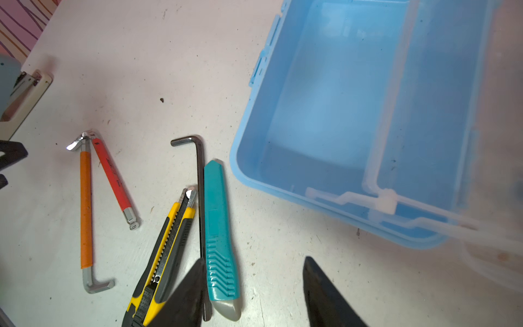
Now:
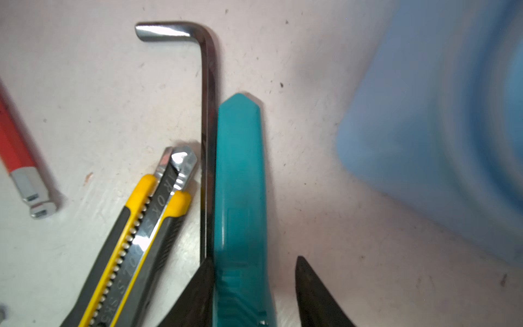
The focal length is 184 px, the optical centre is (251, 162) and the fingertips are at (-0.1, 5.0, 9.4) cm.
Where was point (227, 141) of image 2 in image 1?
[207, 180]
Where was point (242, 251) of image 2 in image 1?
[216, 230]
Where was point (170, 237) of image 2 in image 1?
[186, 228]
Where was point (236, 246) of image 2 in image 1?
[213, 228]
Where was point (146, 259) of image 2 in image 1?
[176, 240]
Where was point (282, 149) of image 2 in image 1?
[235, 181]
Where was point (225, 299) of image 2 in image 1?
[209, 254]
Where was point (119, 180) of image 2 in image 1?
[164, 208]
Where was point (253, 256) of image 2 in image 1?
[221, 232]
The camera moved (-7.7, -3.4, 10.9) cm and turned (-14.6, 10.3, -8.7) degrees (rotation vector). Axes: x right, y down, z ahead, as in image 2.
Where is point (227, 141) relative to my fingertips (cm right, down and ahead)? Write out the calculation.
Match in image 1: (207, 180)
Lens distortion: small
Without the rotation = (207, 180) rotated by (14.6, -10.3, 8.7) degrees = (170, 122)
Shift in x = 170 - 227 = -57 px
Pixels from centre = 170 - 251 = -81 px
Depth = (focal length * move right - pixels from centre * move ahead) / shift = (184 * (-7.7) - (-81) * 10.9) / (-57) = (-1416.8 - (-882.9)) / (-57) = -533.9 / (-57) = 9.4 cm
Right of the camera = (x - centre x) * depth / focal length = (227 - 251) * 9.4 / 184 = -1.2 cm
Down from the camera = (y - centre y) * depth / focal length = (141 - 162) * 9.4 / 184 = -1.1 cm
From the fingertips = (right, down, depth) - fingertips = (-1.2, -1.1, 9.4) - (-0.1, 5.0, 9.4) = (-1.1, -6.1, 0.0) cm
Would the fingertips close on that exact spot? no
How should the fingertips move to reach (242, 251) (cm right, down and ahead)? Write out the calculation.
Match in image 1: (216, 230)
Lens distortion: small
Without the rotation = (216, 230) rotated by (14.6, -10.3, 8.7) degrees = (177, 174)
Shift in y = 174 - 251 = -77 px
Pixels from centre = 174 - 162 = 12 px
Depth = (focal length * move down - pixels from centre * move ahead) / shift = (184 * (-3.4) - 12 * 10.9) / (-77) = (-625.6 - 130.8) / (-77) = -756.4 / (-77) = 9.8 cm
Right of the camera ≈ -0.5 cm
Down from the camera ≈ 4.4 cm
From the fingertips = (right, down, depth) - fingertips = (-0.5, 4.4, 9.8) - (-0.1, 5.0, 9.4) = (-0.4, -0.6, 0.4) cm
Would the fingertips close on that exact spot? maybe
